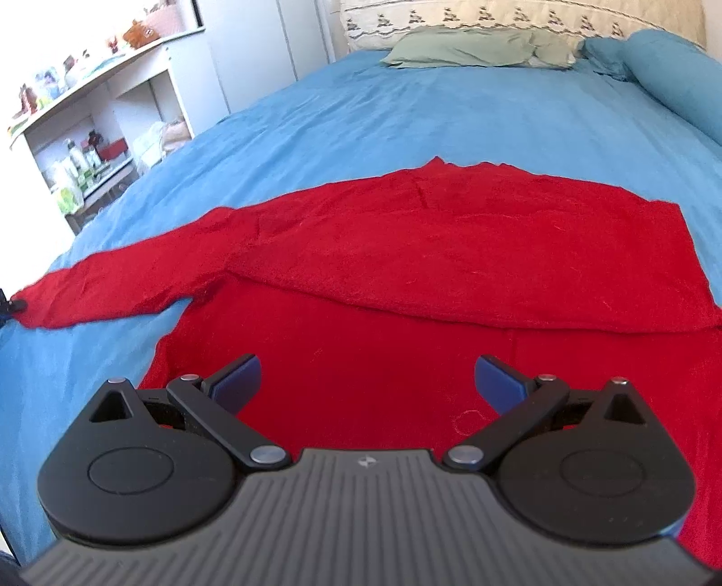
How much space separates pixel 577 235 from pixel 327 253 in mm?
215

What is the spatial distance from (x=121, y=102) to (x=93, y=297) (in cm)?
103.5

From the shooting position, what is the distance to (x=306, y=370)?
20.3 cm

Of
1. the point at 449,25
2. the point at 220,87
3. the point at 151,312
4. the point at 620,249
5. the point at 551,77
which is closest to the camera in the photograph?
the point at 620,249

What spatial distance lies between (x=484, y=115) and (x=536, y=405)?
55.6 cm

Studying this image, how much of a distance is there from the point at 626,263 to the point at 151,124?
4.727 ft

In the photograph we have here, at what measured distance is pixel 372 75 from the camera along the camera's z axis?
2.872 feet

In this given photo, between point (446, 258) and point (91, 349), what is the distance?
0.344 meters

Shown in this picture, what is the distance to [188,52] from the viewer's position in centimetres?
72.6

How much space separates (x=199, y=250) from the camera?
12.85 inches

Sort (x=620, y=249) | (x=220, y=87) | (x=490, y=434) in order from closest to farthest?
(x=490, y=434) < (x=620, y=249) < (x=220, y=87)

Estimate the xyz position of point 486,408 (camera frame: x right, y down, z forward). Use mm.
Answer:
(65, 67, 166)

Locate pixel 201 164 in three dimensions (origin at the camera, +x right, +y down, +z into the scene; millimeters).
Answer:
(-298, -217, 529)

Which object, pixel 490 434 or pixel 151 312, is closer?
pixel 490 434

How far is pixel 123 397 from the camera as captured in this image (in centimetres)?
6.8

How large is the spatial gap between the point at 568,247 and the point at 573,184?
0.123m

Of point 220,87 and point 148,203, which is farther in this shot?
point 220,87

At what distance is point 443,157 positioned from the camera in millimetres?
394

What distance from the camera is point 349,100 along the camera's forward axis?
675mm

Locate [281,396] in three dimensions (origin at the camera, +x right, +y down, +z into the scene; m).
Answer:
(-0.051, 0.068, 0.192)

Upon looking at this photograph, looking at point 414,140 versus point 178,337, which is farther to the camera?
point 414,140

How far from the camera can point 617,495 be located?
3.7cm

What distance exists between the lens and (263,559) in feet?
0.110
